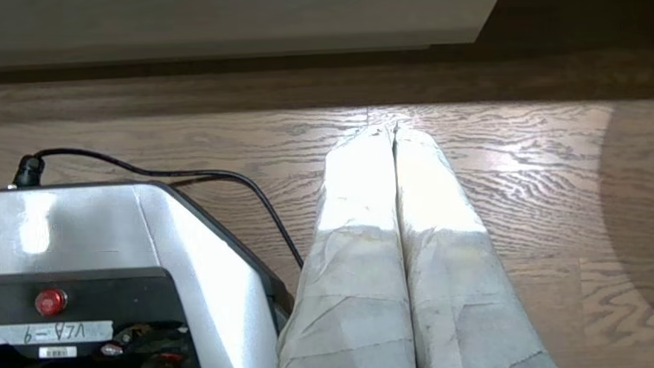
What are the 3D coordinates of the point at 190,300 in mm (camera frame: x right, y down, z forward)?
(-143, 122, 586)

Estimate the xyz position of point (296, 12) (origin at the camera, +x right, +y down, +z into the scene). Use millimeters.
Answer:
(-39, -218, 702)

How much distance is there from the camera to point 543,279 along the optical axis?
2.675 feet

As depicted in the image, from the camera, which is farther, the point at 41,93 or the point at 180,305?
the point at 41,93

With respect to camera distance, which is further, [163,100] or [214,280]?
[163,100]

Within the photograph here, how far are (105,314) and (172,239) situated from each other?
0.351 feet

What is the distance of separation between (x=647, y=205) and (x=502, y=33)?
0.34m

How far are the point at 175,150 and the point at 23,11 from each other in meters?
0.28

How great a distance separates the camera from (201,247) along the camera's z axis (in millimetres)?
596

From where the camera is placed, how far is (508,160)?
83.3cm

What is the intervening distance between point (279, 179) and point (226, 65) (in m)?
0.20

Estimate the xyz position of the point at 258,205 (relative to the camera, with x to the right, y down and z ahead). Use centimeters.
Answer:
(-10.4, 3.2, 84.5)

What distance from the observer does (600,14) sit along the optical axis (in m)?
0.85

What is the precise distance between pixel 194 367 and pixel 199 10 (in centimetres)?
42.5

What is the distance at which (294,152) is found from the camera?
0.85 meters

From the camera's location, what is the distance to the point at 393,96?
0.85 m

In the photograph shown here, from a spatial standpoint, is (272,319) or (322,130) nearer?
(272,319)

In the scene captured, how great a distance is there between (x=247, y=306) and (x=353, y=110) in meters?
0.38

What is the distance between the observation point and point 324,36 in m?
0.78

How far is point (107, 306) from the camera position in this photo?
23.32 inches

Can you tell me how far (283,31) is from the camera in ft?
2.48
